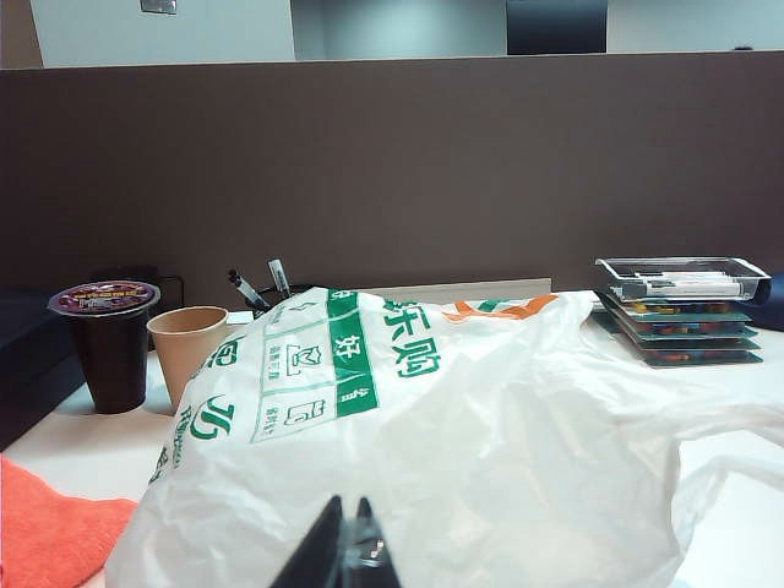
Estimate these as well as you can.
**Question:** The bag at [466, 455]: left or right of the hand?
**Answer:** Right

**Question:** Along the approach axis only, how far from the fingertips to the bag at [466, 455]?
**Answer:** Approximately 5.5 in

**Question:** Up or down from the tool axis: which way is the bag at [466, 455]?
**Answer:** Down

